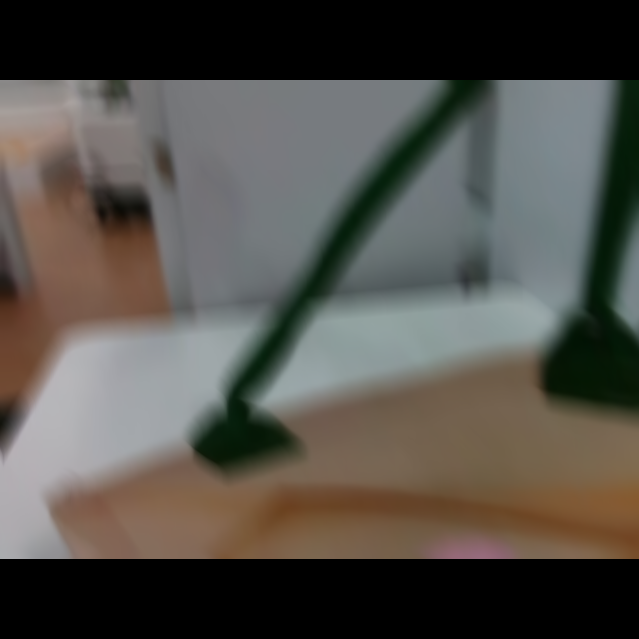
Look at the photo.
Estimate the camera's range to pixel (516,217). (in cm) 87.5 cm.
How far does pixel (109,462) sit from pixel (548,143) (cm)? 62.5 cm.
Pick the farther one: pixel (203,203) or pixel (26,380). Pixel (26,380).
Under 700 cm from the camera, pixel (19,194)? Yes.
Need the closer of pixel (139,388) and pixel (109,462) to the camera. Pixel (109,462).
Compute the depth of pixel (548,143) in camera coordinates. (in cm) 76.2 cm.
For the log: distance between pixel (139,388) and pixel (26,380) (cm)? 182.3 cm.
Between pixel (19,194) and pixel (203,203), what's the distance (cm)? 412.9 cm.
